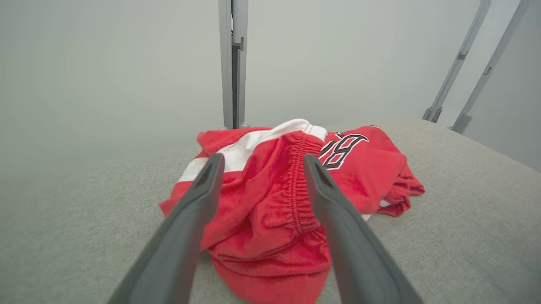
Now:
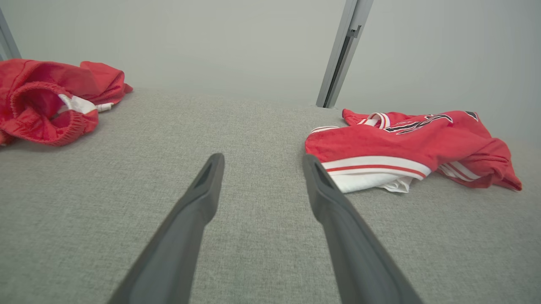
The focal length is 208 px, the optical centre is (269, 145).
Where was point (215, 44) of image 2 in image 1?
[70, 89]
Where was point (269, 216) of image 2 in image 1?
out of view
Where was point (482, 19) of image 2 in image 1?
[354, 13]
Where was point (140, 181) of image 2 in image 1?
out of view
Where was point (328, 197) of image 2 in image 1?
on the gripper
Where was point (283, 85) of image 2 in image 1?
[178, 116]
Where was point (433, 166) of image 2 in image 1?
hidden
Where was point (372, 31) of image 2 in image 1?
[256, 41]
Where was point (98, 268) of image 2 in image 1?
out of view
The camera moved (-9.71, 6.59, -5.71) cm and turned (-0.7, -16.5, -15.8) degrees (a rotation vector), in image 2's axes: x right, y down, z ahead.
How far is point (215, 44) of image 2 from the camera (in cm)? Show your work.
In image 1: (70, 89)
Lens distortion: too large to triangulate
Depth by eye ≈ 61.8 cm
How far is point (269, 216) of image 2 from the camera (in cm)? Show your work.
In image 1: out of view, so can't triangulate
Depth by eye ≈ 18.9 cm
